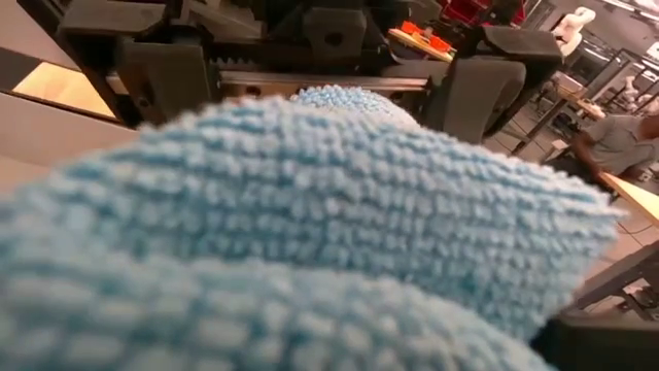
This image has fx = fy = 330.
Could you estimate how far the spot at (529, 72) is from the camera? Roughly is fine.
about 0.12 m
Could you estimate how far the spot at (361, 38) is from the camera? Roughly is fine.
about 0.12 m
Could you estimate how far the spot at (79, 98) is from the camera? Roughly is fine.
about 0.35 m
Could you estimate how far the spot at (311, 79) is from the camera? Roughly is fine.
about 0.13 m
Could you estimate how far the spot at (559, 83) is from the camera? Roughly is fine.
about 3.12 m
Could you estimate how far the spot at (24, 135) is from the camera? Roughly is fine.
about 0.33 m
